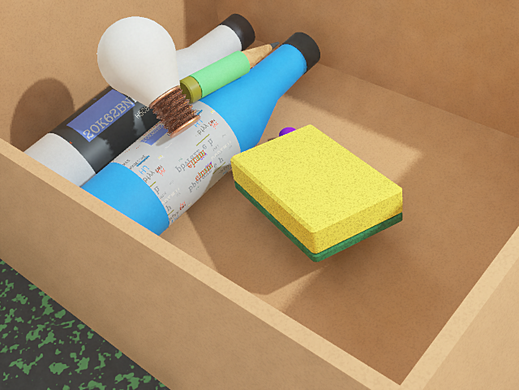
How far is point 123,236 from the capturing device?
310 millimetres

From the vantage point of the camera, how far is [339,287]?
47.2 centimetres

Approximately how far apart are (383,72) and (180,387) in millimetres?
299

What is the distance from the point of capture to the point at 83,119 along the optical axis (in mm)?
533

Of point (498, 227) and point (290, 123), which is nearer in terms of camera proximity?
point (498, 227)

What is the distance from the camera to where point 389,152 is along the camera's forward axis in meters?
0.55

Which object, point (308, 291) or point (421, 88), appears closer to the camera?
point (308, 291)

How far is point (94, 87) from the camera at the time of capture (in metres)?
0.60

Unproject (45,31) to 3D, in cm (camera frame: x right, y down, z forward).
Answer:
(-15.8, -12.1, 54.6)

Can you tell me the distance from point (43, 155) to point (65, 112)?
0.09 meters

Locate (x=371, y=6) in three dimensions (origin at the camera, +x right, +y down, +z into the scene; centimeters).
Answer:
(8.3, -13.9, 54.8)

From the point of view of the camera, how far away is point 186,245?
0.52m

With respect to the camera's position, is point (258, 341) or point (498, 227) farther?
point (498, 227)

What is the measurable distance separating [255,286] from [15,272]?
0.18 metres

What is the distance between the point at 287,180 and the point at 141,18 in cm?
14.3

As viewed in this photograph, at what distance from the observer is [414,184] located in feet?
1.71

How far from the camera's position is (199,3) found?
2.161 feet
